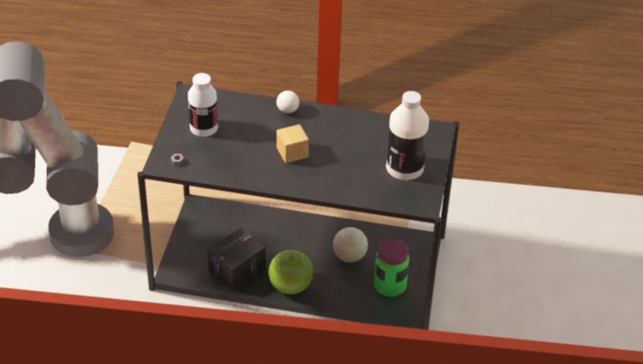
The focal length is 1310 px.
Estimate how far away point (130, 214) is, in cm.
261.3
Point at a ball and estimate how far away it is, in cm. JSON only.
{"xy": [287, 101], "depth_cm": 236.0}
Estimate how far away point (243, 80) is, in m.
4.349
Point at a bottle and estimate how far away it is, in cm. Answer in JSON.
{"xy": [202, 106], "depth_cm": 228.9}
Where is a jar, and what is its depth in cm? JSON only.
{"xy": [391, 268], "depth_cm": 239.7}
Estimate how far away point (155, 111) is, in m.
4.227
